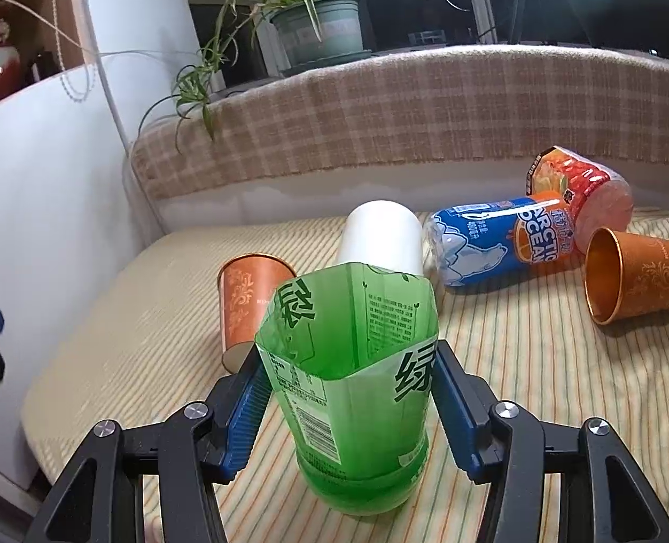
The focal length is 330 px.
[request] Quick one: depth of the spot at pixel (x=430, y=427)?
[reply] ~176 mm.
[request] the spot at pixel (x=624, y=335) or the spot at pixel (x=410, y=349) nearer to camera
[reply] The spot at pixel (x=410, y=349).
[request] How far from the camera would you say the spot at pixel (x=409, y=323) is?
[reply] ~121 mm.
